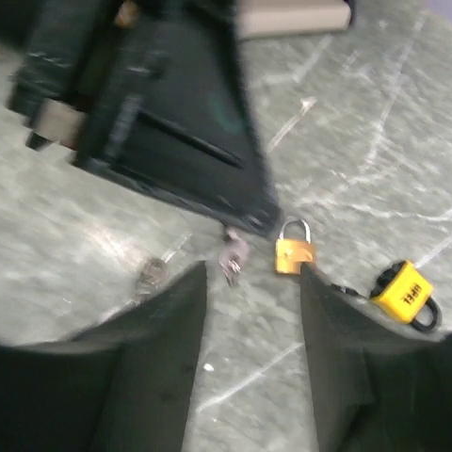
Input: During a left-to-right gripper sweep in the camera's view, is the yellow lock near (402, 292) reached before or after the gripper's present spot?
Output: after
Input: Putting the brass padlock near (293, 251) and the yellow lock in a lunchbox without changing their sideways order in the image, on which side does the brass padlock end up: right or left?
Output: left
